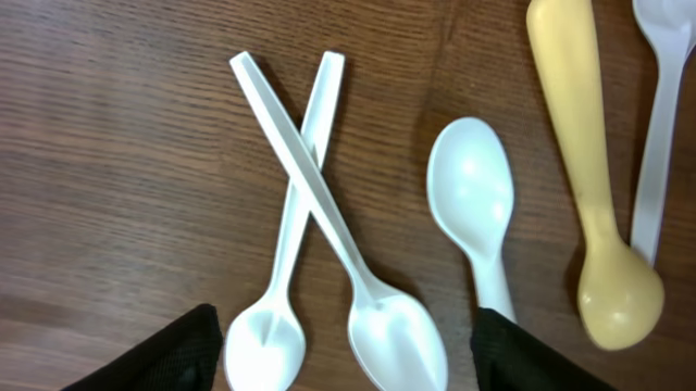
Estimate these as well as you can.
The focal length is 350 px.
Tap the white spoon seen at (470,178) on its left side, camera view. Does the white spoon seen at (470,178) end up closer or farther, relative to the yellow spoon seen at (620,289)?
A: farther
B: closer
Answer: B
In the camera image, if the gripper moves a little to the left, is it moving toward or away from the yellow spoon seen at (620,289)?
A: toward
B: away from
Answer: B
